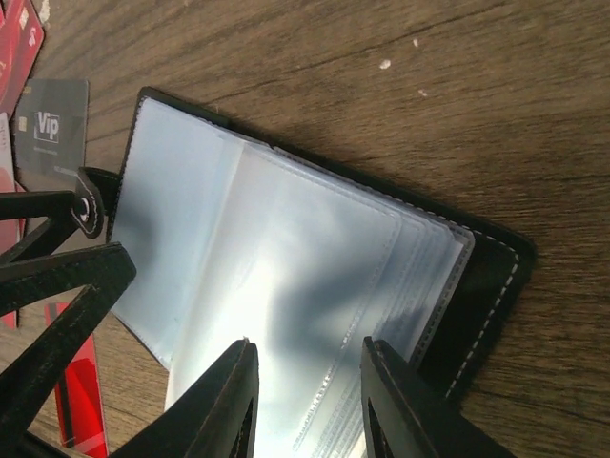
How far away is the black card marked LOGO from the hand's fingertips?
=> Roughly 213 mm
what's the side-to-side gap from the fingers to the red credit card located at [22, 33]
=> Left by 173 mm
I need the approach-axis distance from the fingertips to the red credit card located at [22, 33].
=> Roughly 177 mm
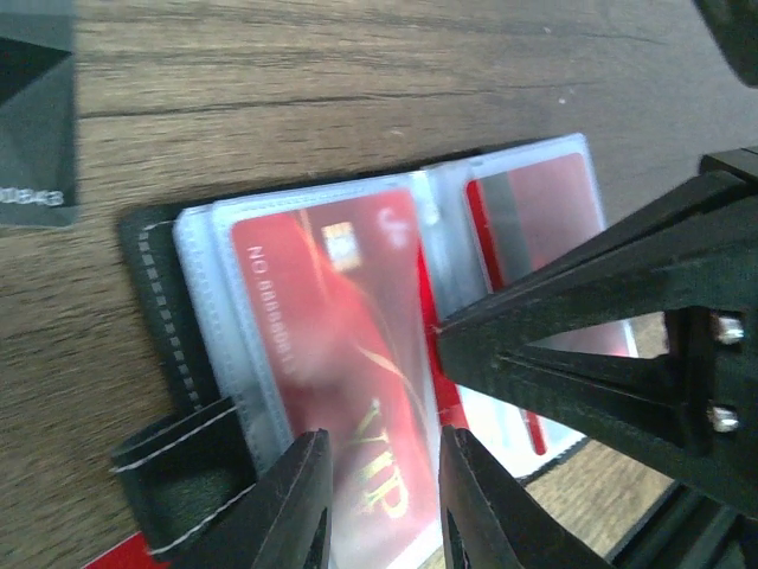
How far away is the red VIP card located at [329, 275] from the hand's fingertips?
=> Roughly 41 mm
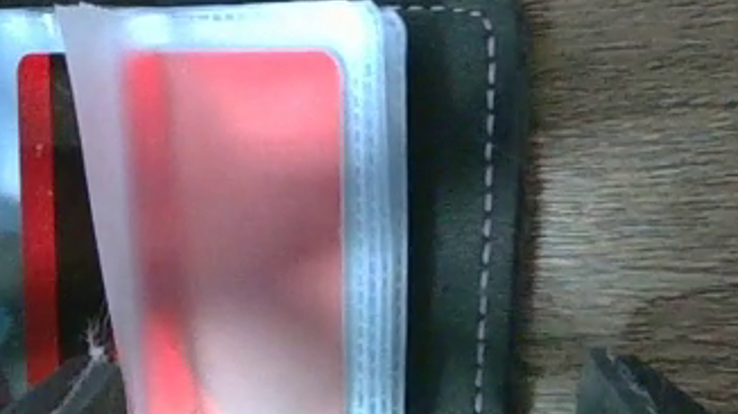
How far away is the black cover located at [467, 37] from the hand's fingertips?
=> Roughly 44 mm
